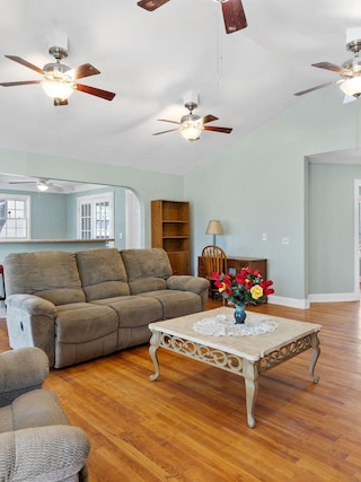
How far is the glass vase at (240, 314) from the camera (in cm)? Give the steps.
Endpoints: (238, 303), (241, 324)
True size ≈ 17.3 cm
Size in the image = √((241 − 238)² + (324 − 303)²) = 21 px
Focal length ≈ 350 px
Distance from the camera = focal length × true size / size in the image = 350 × 17.3 / 21 = 288.3 cm
